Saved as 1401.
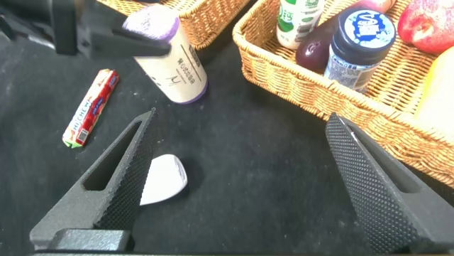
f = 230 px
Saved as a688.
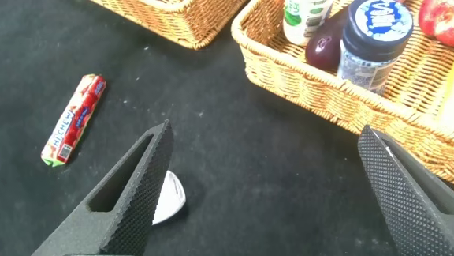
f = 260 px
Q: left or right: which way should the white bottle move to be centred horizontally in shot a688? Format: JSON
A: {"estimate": "left"}
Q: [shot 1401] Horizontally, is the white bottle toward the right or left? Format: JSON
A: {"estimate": "right"}
